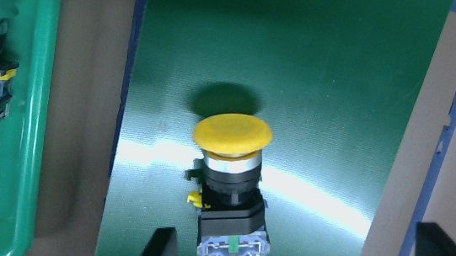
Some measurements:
Q1. How long is the yellow-capped button near x=230, y=135 from one end to the other in mm? Roughly is fine.
A1. 38

